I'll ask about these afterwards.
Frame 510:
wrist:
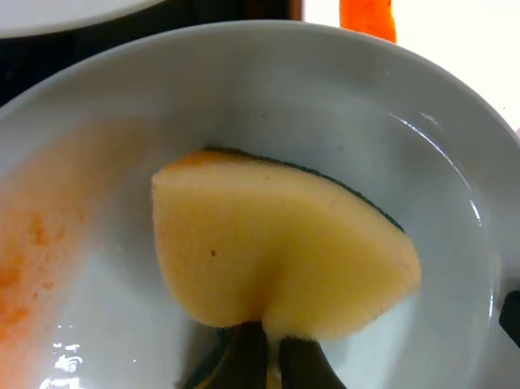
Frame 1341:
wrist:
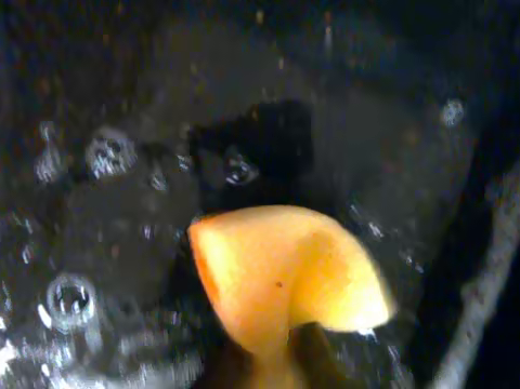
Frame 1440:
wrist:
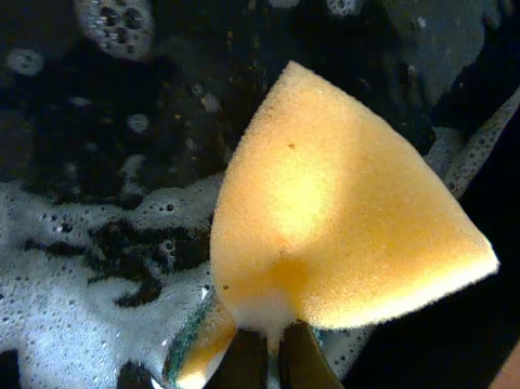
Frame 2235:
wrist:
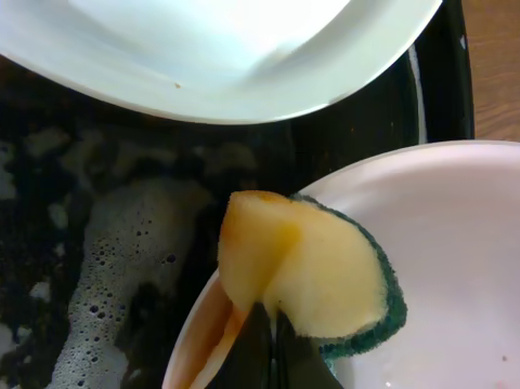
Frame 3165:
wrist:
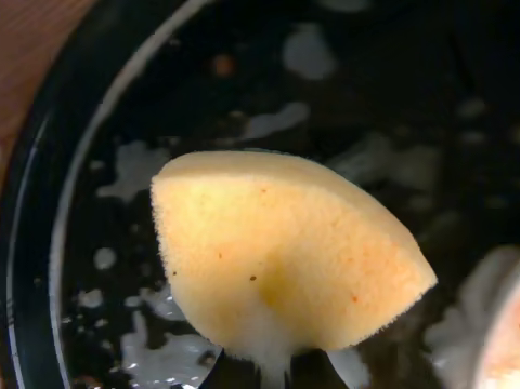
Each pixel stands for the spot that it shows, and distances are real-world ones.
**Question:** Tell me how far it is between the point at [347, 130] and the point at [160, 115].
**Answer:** Around 3.0 in

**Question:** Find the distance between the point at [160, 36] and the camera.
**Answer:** Around 5.8 in

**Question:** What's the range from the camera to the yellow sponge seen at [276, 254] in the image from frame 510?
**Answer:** Around 3.5 in

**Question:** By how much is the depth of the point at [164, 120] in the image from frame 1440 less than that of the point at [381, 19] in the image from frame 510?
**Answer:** 1.5 in

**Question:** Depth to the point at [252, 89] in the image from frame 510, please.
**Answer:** Around 3.4 in

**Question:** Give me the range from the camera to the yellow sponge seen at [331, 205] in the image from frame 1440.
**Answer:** Around 3.3 in

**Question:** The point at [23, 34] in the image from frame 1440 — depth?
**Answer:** Around 2.9 in

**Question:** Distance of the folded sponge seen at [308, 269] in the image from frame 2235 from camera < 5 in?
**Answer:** Yes

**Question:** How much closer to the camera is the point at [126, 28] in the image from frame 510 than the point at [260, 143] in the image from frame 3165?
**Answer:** 2.4 in

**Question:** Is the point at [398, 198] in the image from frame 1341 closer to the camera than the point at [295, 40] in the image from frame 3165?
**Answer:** Yes

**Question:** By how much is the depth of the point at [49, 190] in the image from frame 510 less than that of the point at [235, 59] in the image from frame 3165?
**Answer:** 2.4 in

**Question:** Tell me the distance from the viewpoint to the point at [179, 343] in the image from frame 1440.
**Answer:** Around 3.9 in

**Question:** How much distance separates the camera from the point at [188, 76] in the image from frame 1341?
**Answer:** Around 3.8 in

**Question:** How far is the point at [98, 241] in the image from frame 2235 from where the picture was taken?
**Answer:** Around 3.8 in

